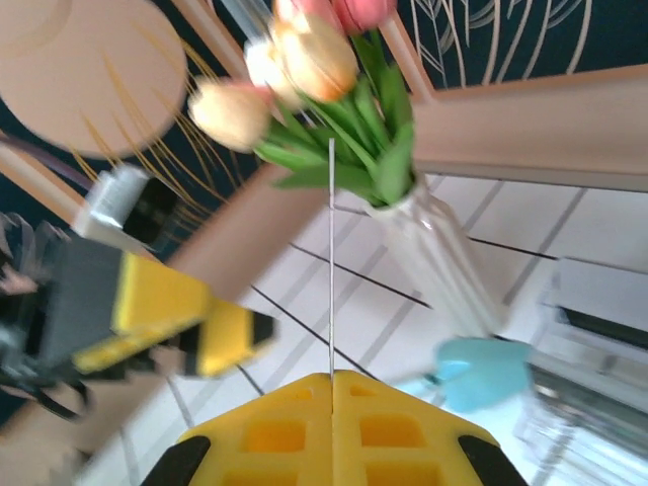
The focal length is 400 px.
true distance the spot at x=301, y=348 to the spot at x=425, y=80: 0.39 m
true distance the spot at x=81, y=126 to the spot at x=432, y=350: 0.57 m
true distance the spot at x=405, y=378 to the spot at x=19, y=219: 0.57 m
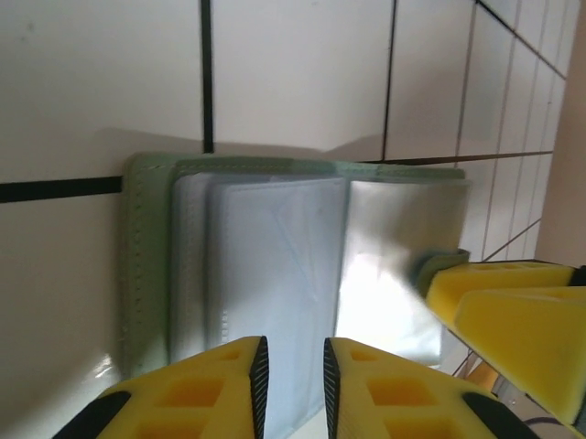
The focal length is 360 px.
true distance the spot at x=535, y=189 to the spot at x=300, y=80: 0.47 m
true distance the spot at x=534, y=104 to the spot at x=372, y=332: 0.37 m
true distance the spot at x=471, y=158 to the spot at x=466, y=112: 0.04 m
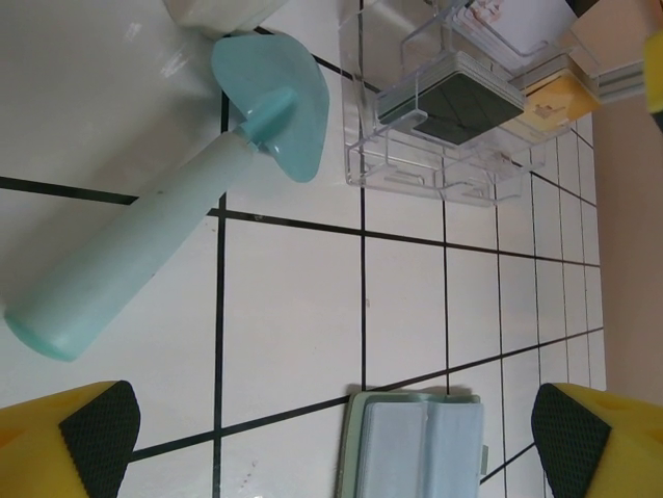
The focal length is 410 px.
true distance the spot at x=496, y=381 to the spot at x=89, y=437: 0.37 m
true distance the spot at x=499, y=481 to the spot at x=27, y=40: 0.45 m
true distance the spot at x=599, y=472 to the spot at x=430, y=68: 0.19 m
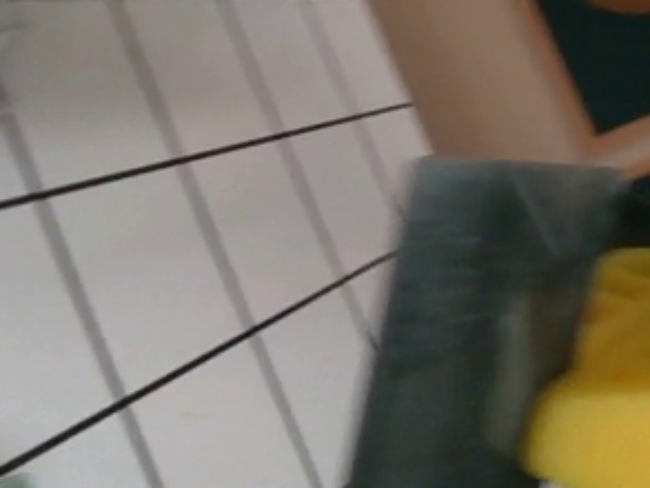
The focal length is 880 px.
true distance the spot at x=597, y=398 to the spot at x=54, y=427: 0.27 m
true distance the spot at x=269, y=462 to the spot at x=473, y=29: 0.44 m
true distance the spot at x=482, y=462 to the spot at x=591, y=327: 0.04 m
